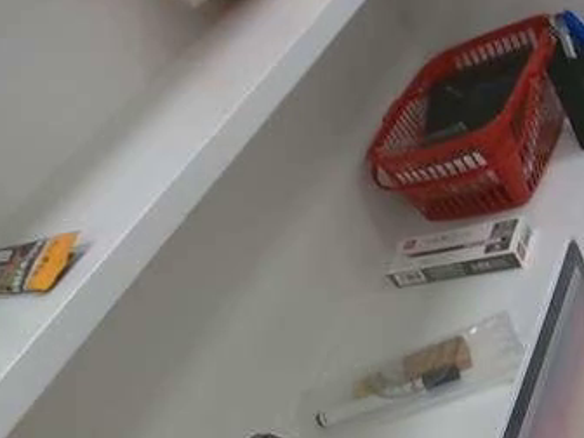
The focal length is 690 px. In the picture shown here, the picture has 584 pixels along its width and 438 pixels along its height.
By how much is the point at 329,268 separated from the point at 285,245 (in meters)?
0.065

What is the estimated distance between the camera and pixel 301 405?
25.79 inches

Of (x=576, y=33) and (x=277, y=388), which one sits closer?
(x=277, y=388)

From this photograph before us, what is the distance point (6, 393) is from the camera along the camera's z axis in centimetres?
25.3

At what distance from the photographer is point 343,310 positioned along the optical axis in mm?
733

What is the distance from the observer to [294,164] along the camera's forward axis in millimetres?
711

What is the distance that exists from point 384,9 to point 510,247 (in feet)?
1.167

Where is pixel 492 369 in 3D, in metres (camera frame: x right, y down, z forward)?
(0.163, 0.124, 0.567)

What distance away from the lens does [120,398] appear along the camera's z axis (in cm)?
54.3

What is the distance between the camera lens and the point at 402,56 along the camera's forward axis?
2.886 feet

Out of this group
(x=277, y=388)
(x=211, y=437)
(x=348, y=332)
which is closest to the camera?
(x=211, y=437)

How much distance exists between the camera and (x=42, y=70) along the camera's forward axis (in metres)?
0.546

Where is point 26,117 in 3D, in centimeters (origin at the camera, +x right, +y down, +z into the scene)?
(-20.7, -7.9, 53.1)

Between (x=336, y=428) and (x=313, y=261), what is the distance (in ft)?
0.571

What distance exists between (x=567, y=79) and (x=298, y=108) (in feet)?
0.885

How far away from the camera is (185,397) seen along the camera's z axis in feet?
1.913

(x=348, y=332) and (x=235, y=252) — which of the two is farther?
(x=348, y=332)

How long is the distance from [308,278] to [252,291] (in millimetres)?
77

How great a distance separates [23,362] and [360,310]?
0.510m

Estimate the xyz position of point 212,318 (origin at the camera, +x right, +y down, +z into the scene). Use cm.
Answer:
(-7.2, 9.1, 61.4)

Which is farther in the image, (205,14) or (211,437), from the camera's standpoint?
(205,14)

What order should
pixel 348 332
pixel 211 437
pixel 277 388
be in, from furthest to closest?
1. pixel 348 332
2. pixel 277 388
3. pixel 211 437

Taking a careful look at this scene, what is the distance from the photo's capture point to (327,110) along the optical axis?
0.760m
